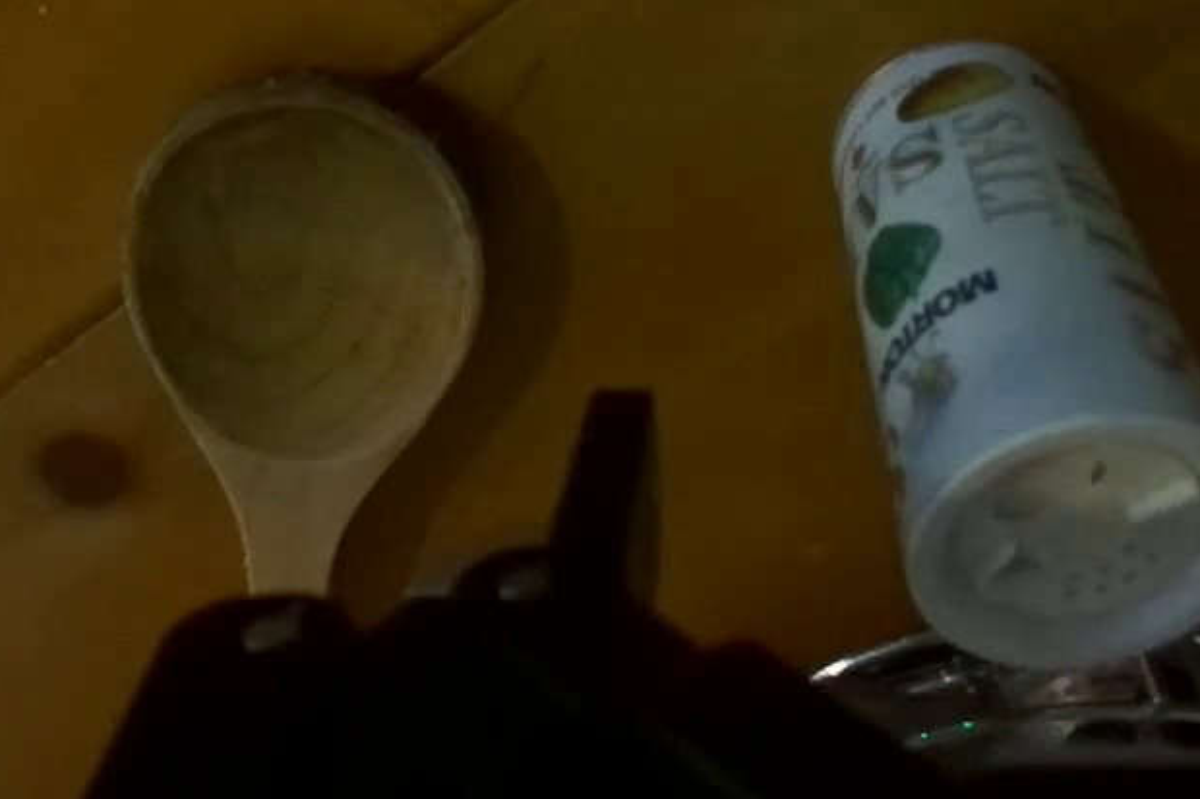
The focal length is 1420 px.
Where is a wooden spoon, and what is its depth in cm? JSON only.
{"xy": [306, 250], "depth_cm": 23.7}
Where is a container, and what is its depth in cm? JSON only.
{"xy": [1080, 507], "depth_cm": 16.2}
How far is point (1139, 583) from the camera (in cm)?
16.7
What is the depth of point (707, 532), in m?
0.28
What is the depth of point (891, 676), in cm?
28.2
